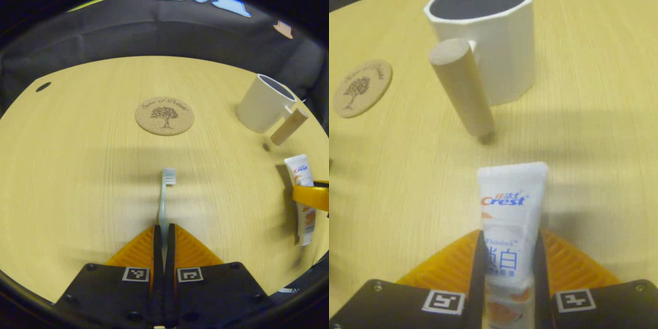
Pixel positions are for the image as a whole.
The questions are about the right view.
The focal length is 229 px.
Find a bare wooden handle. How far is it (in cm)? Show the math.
Pixel: (463, 86)
Endpoints: (448, 98), (481, 86)
Span in pixels = √((481 - 448)² + (98 - 86)²) = 35 px
Physical span ≈ 2.0 cm
Depth = focal length · physical span / span in pixels = 229 · 2.0 / 35 = 13.1 cm
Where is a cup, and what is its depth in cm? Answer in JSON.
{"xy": [487, 41], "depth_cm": 13.5}
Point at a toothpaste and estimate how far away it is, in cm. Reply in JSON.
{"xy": [508, 216], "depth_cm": 12.2}
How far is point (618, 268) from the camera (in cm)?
13.2
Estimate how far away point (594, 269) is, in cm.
8.6
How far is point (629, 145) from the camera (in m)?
0.17
